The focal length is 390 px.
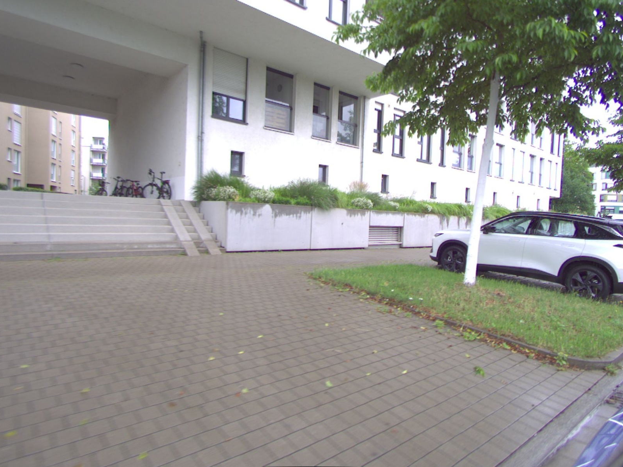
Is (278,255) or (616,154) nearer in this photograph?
(278,255)

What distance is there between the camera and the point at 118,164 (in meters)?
18.8

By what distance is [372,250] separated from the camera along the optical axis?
43.9 feet

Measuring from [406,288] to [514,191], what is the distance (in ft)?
83.9

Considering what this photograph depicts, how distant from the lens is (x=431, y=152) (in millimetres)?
21474

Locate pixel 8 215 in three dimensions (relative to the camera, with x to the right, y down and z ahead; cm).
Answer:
(-663, -39, 844)

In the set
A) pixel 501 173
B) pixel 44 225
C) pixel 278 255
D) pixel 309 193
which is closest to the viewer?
pixel 44 225

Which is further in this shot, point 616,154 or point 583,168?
point 583,168

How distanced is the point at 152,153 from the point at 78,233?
6.99 m

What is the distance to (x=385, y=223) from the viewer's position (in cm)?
1442

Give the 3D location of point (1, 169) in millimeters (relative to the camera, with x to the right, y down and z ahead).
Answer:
(-29741, -5913, 36981)

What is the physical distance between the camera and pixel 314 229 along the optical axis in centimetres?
1222

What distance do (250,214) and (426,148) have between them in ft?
46.7

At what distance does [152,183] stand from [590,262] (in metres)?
12.8

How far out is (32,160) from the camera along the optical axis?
48309mm

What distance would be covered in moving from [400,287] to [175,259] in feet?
16.3

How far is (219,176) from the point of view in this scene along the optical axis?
11.4 m

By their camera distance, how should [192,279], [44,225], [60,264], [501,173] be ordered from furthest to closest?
[501,173]
[44,225]
[60,264]
[192,279]

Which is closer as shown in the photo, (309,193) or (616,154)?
(309,193)

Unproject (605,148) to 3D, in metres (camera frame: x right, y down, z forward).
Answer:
(13.35, -3.73, 17.54)

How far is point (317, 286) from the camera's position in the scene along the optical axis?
675cm

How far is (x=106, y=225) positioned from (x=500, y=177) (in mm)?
25228

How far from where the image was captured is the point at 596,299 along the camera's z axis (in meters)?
7.04
